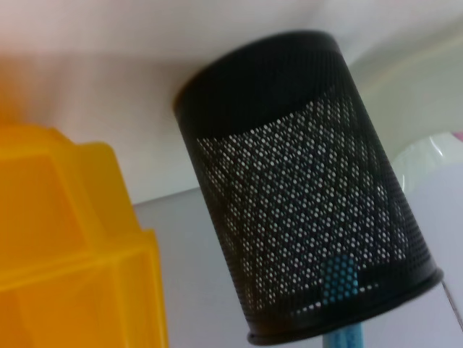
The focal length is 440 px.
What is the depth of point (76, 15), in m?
0.12
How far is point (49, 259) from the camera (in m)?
0.11
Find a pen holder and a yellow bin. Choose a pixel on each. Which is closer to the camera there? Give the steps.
Pen holder: pixel (304, 196), depth ≈ 15.7 cm
Yellow bin: pixel (66, 240), depth ≈ 11.1 cm
Compare the depths: 11.1 < 15.7
Closer: yellow bin
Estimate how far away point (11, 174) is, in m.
0.11
